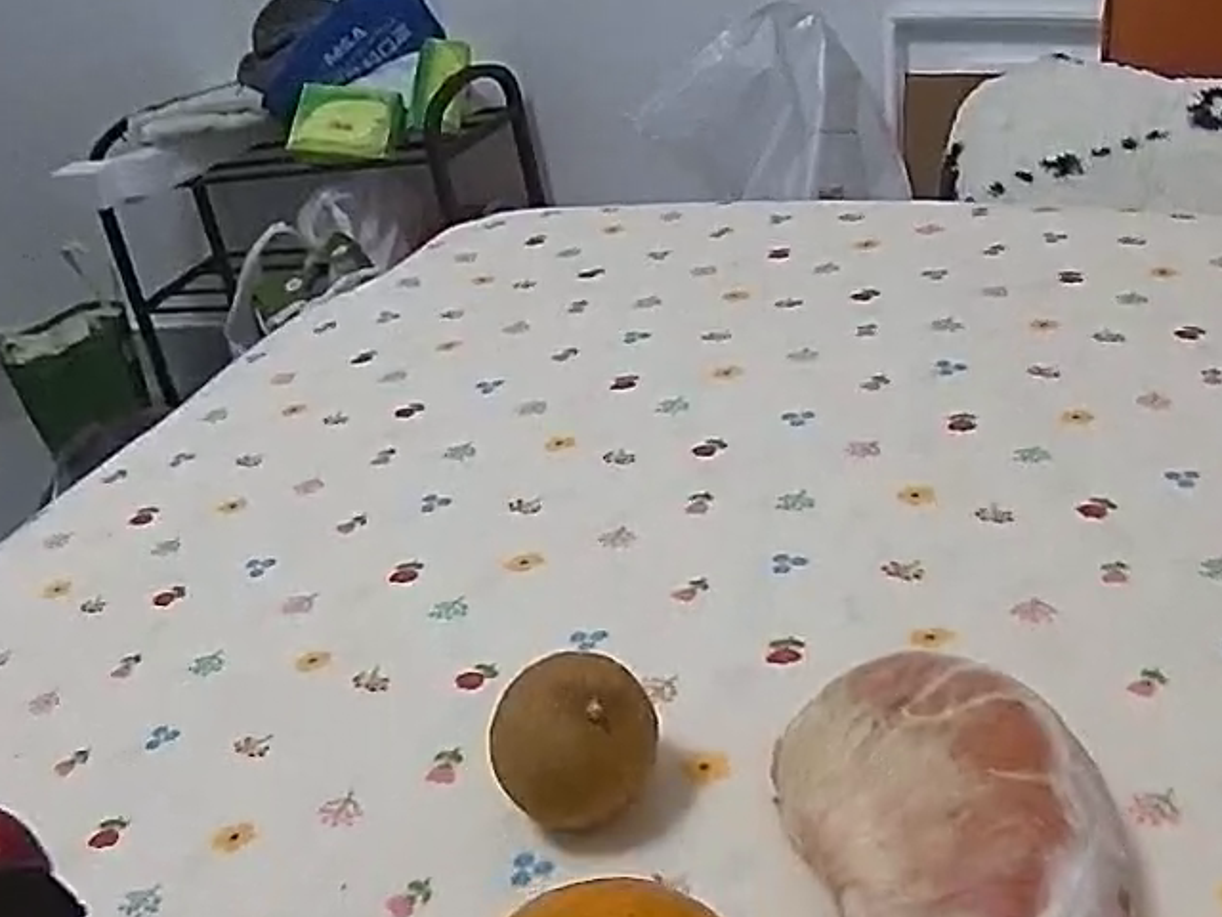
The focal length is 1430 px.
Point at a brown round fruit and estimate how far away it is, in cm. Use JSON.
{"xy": [575, 738], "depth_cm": 21.4}
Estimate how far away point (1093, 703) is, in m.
0.225
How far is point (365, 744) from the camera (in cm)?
25.3
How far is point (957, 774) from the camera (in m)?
0.191
